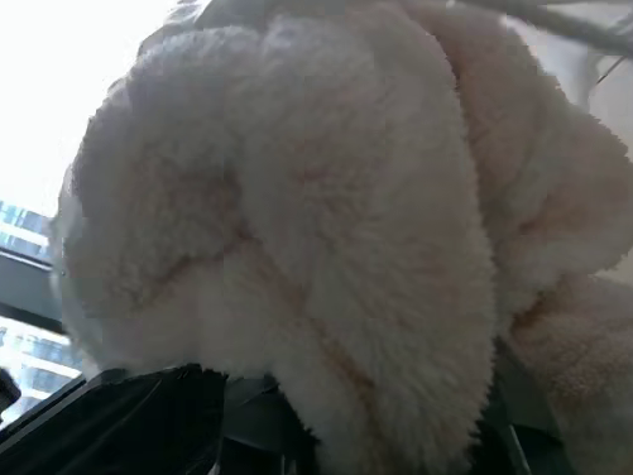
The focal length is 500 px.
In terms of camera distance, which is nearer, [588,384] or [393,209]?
[393,209]

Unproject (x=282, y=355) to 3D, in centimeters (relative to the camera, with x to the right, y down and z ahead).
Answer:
(-0.4, 1.4, 6.1)

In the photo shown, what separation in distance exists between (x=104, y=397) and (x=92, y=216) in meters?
0.03

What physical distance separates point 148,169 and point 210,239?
0.039 feet

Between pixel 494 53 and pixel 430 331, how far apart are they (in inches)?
1.80

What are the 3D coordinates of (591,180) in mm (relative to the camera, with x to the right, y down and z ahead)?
(47, -10, 86)

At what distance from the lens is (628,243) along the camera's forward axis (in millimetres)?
89

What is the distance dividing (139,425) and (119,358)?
0.02 m

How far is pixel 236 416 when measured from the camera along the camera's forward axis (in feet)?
0.20

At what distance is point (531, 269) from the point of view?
86 mm

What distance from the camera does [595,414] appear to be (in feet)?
0.25

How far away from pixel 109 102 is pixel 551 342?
0.258ft

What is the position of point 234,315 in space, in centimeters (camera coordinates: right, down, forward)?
(-1.0, 1.0, 6.4)

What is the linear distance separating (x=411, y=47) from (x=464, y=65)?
1.6 cm

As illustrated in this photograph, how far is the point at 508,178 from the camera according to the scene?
3.21 inches

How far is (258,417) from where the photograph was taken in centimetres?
6.2

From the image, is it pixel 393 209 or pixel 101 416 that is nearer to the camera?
pixel 393 209

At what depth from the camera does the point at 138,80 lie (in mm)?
62

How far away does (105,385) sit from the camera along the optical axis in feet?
0.27

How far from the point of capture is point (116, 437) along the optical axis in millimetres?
81
